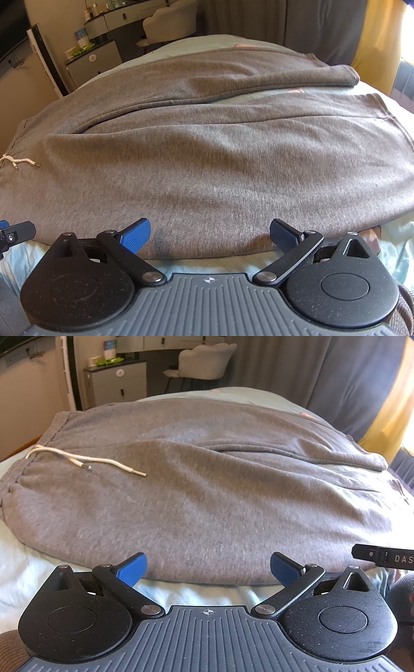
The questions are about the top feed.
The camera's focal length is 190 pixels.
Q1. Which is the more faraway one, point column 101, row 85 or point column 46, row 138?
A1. Point column 101, row 85

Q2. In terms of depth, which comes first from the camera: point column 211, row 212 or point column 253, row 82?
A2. Point column 211, row 212

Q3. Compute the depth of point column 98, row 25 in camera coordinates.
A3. Around 93.2 centimetres

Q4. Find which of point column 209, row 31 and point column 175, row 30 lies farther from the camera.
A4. Point column 209, row 31

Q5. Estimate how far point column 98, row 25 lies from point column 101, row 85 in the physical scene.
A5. Around 112.3 centimetres

